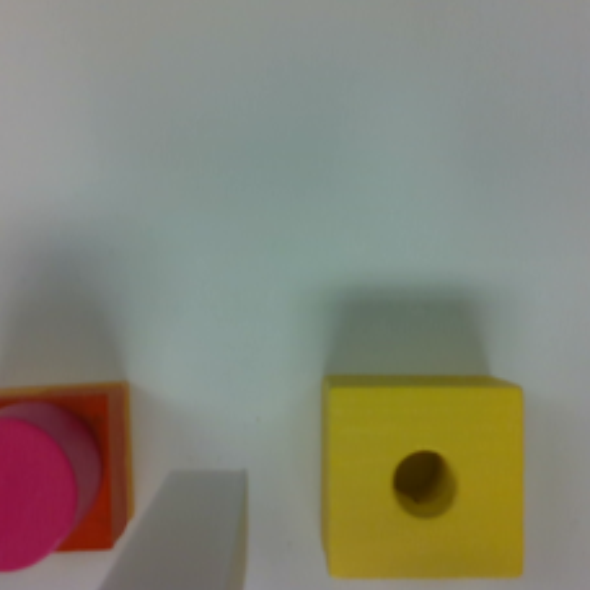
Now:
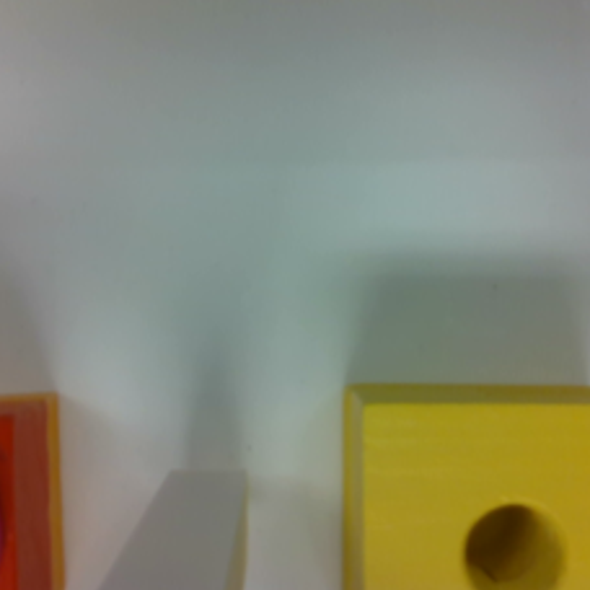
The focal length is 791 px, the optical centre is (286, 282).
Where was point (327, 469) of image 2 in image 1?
[310, 432]
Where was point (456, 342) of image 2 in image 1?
[399, 346]
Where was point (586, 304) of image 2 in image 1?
[487, 319]
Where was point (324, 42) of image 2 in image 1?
[308, 140]
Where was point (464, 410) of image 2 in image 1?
[393, 391]
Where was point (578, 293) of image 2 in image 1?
[482, 312]
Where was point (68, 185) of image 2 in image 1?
[134, 239]
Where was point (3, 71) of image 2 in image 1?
[90, 162]
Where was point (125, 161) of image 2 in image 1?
[172, 223]
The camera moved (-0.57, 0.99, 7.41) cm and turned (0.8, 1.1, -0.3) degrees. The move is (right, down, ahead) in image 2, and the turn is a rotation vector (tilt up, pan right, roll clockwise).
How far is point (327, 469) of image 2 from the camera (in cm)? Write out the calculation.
Same point in image 1: (310, 432)
Lens distortion: small
Corrected for the turn = (310, 432) rotated by (-0.8, -1.1, 0.3) degrees = (294, 443)
Disparity in x = 294 - 327 = -33 px
Pixels from centre = 294 - 286 = 8 px
Depth = (focal length · move right - pixels from centre · move ahead) / disparity = (791 · (-0.57) - 8 · 7.41) / (-33) = (-450.87 - 59.28) / (-33) = -510.15 / (-33) = 15.5 cm
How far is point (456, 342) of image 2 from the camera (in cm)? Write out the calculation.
Same point in image 1: (399, 346)
Lens distortion: small
Corrected for the turn = (399, 346) rotated by (-0.8, -1.1, 0.3) degrees = (383, 358)
Disparity in x = 383 - 456 = -73 px
Pixels from centre = 383 - 286 = 97 px
Depth = (focal length · move right - pixels from centre · move ahead) / disparity = (791 · (-0.57) - 97 · 7.41) / (-73) = (-450.87 - 718.77) / (-73) = -1169.64 / (-73) = 16.0 cm
